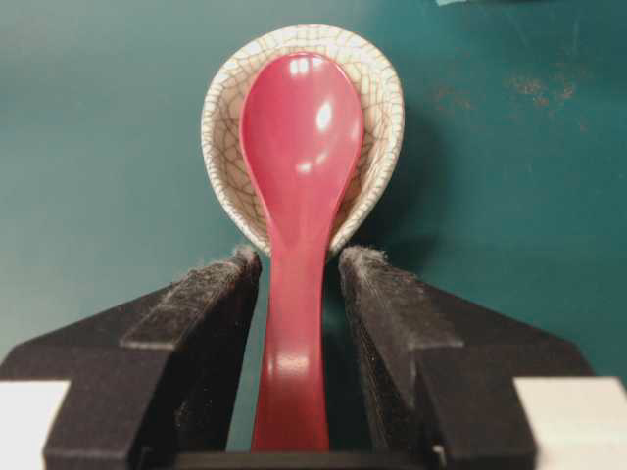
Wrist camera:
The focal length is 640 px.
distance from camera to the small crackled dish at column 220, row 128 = 0.203 meters
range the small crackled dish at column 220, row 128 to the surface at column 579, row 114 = 0.123 meters
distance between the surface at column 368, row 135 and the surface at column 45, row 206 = 0.115 meters
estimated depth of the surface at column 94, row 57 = 0.259 meters
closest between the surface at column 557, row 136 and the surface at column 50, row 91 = The surface at column 557, row 136
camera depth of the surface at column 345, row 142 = 0.196 meters
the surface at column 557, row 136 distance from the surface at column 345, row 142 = 0.076 meters
